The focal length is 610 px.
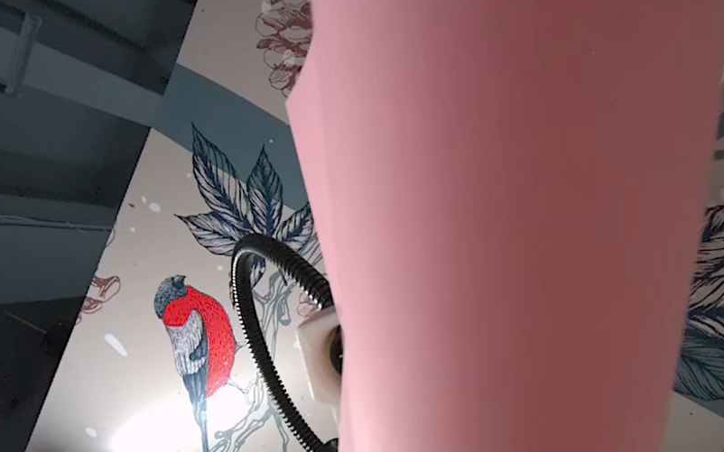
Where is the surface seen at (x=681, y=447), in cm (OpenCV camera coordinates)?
(40.0, 25.7, 67.6)

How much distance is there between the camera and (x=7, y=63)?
2.465m

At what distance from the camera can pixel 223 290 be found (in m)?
0.843

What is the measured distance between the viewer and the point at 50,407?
890mm

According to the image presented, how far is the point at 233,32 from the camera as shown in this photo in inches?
33.43

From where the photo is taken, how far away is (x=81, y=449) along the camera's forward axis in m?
0.877

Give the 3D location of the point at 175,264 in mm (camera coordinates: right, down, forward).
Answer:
(-231, 54, 860)

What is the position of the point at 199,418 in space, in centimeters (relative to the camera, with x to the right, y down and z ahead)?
(-20.6, 24.2, 84.1)

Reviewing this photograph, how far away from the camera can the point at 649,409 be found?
0.066m

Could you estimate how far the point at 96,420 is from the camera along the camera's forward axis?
34.45 inches

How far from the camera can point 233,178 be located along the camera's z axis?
84.5 cm

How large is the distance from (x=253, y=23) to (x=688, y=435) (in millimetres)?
729

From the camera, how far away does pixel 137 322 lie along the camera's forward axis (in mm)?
869
